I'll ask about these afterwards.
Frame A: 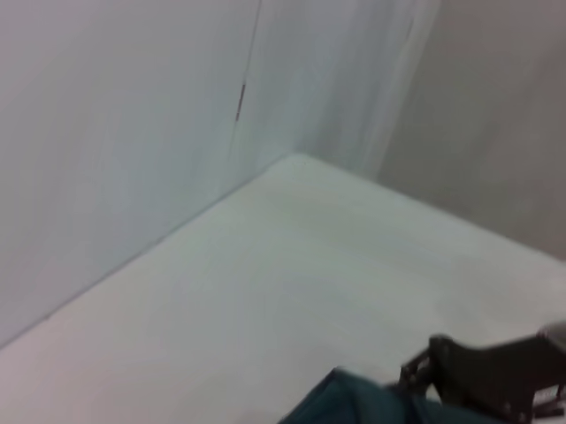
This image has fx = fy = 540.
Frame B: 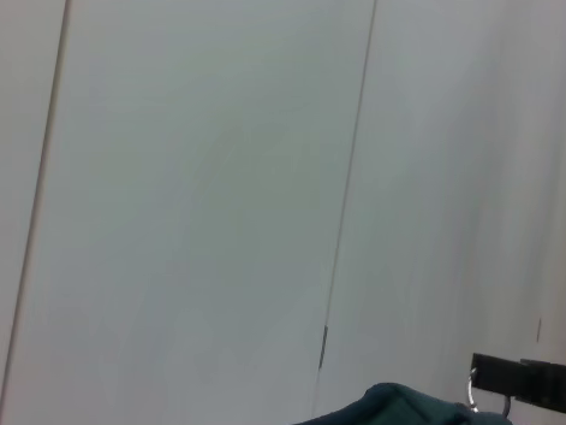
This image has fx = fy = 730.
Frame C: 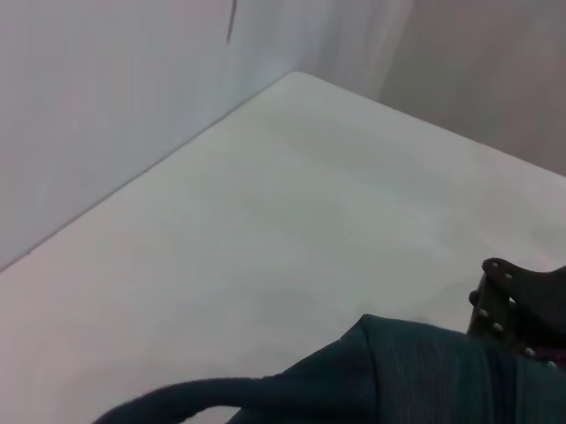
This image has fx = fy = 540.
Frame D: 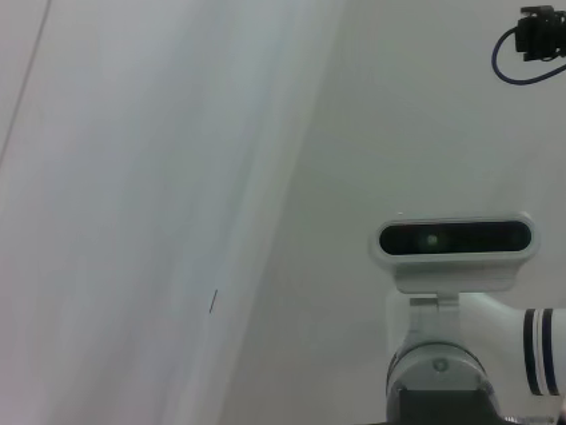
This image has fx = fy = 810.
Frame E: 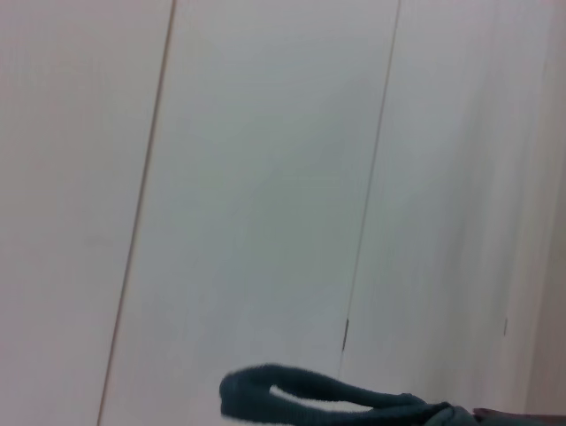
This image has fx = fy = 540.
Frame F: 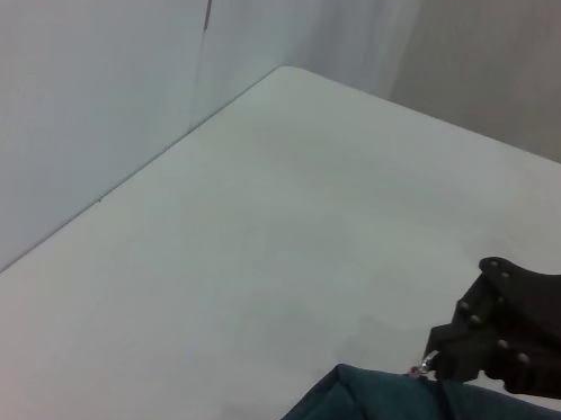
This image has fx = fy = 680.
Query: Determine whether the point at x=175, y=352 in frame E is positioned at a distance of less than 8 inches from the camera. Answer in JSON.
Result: {"result": false}
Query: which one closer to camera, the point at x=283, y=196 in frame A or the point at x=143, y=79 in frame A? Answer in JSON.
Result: {"result": "point at x=143, y=79 in frame A"}
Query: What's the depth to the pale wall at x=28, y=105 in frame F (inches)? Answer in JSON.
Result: {"result_in": 15.6}
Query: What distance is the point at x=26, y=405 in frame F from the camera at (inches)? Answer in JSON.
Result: {"result_in": 14.9}
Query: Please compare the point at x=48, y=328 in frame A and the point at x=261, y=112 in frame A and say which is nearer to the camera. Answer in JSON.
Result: {"result": "point at x=48, y=328 in frame A"}
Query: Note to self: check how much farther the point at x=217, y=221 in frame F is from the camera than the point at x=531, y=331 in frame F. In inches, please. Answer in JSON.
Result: {"result_in": 10.1}
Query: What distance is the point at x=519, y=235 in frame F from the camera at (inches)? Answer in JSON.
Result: {"result_in": 25.1}
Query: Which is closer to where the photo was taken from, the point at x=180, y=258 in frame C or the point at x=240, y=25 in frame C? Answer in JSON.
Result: {"result": "point at x=180, y=258 in frame C"}
